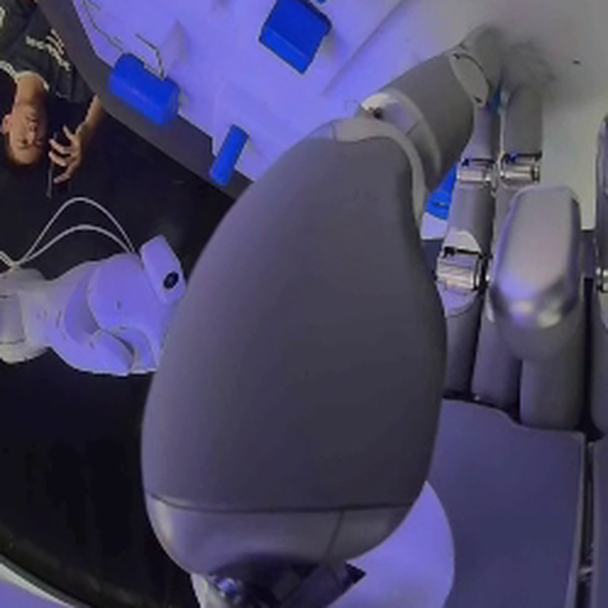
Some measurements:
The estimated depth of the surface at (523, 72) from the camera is 8.3 cm.
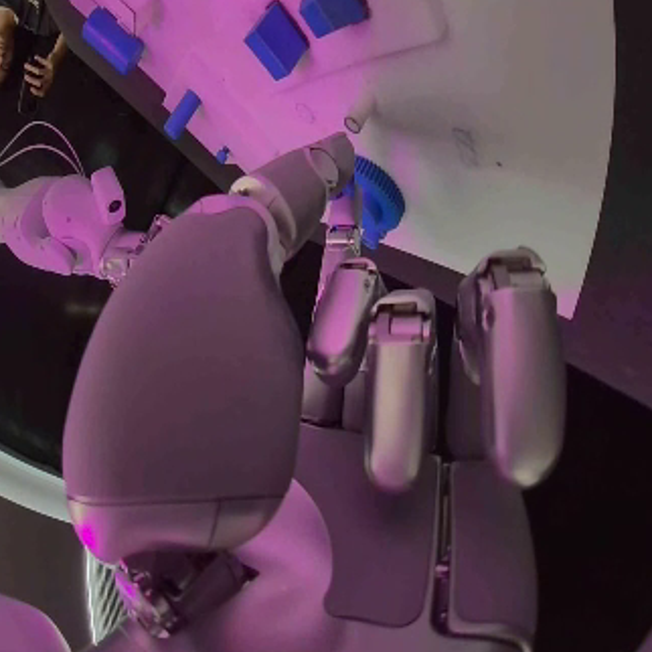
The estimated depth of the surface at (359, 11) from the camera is 6.4 cm.
